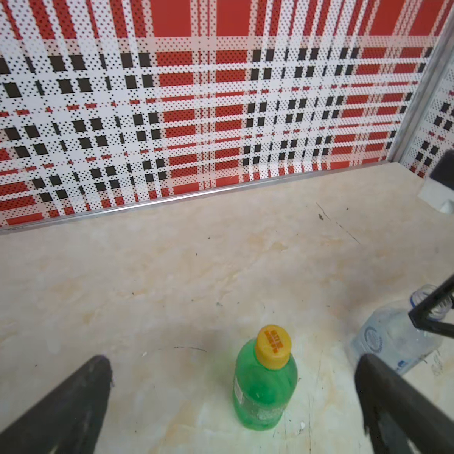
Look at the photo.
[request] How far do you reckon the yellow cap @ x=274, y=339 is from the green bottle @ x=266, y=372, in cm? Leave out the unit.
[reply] 3.3
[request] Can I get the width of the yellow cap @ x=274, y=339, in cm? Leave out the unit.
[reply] 2.9
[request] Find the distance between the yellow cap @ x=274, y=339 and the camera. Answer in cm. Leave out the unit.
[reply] 21.8
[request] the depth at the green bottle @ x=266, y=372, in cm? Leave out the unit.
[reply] 22.6
